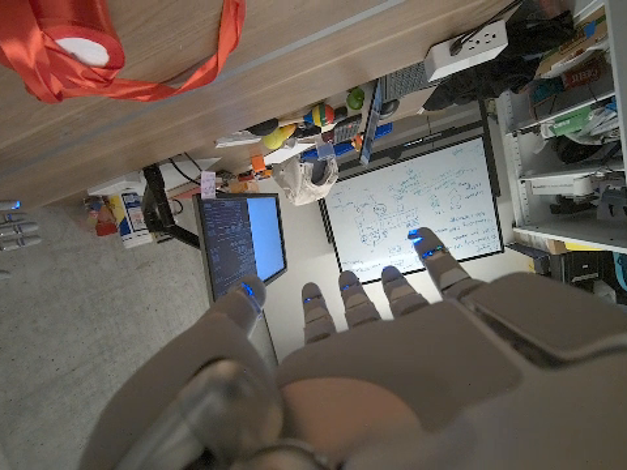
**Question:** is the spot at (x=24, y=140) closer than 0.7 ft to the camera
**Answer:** no

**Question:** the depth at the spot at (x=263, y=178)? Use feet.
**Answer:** 7.8 ft

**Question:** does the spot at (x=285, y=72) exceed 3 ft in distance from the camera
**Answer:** no

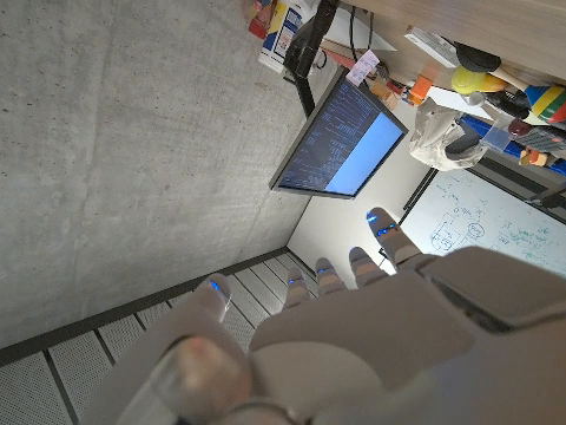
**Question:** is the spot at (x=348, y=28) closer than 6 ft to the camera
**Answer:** yes

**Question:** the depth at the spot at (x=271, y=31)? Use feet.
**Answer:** 3.4 ft

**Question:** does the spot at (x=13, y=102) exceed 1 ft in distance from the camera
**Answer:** yes

